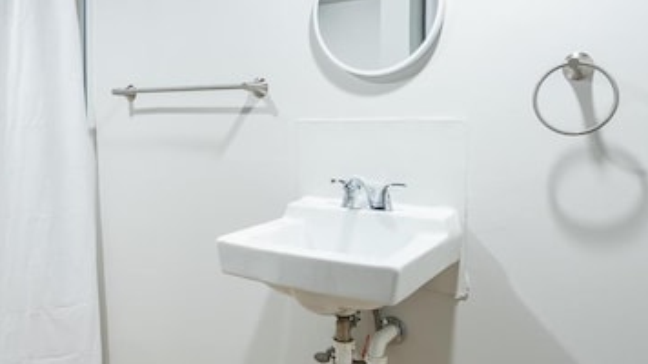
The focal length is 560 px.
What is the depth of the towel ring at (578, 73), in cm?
126.2
